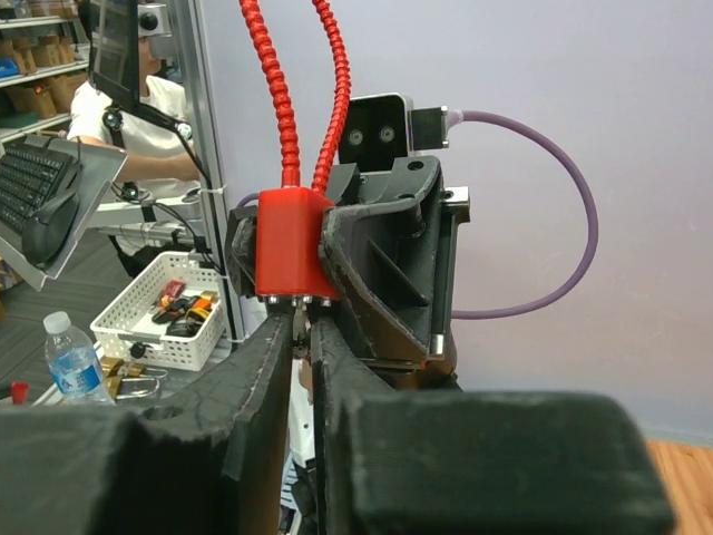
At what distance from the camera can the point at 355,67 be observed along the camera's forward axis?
2.042 feet

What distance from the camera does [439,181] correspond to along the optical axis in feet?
0.742

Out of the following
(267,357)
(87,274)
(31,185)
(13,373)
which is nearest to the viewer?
(267,357)

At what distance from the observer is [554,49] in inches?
22.48

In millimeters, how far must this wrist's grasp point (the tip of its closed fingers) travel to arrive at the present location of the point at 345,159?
148

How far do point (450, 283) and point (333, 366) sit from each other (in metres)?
0.130

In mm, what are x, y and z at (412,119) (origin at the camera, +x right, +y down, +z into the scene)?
(31, -81, 266)

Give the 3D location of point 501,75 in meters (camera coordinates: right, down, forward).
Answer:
(0.177, -0.235, 0.596)

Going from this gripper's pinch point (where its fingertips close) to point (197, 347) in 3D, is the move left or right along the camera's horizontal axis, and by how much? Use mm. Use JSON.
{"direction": "left", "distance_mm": 263}

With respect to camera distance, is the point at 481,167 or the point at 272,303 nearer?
the point at 272,303

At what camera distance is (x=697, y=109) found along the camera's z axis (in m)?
0.574

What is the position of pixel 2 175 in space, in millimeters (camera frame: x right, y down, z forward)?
(-577, -150, 731)

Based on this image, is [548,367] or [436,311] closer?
[436,311]

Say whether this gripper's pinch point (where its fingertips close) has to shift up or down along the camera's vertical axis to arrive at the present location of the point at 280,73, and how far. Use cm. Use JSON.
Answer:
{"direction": "up", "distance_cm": 7.4}

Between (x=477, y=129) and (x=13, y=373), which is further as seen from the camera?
(x=13, y=373)

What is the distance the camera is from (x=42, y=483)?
32 mm

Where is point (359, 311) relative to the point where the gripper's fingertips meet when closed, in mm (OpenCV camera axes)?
(18, -3, 8)

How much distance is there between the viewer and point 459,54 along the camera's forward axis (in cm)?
59.2

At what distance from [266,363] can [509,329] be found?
0.724 metres

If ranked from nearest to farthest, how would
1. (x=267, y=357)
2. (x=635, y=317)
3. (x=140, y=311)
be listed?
(x=267, y=357), (x=635, y=317), (x=140, y=311)

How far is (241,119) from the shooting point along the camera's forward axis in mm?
686

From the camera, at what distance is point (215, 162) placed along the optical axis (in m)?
0.710

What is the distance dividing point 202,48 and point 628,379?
2.631 feet

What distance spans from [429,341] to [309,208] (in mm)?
85

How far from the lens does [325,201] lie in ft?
0.464

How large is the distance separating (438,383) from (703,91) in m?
0.523

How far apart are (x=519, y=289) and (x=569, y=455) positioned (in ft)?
2.420
